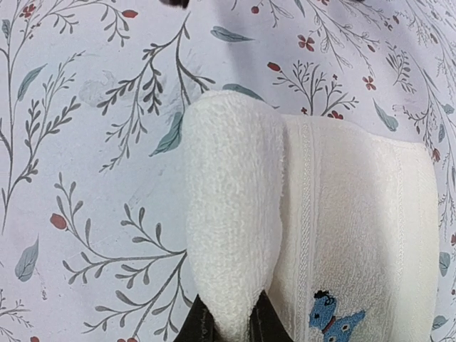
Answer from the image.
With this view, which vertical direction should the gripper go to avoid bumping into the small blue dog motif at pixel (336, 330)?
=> up
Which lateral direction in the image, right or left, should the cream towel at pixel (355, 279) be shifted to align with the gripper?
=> left
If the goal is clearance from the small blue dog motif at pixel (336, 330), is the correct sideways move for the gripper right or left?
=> left
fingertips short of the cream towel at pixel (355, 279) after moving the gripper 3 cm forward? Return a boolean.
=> false
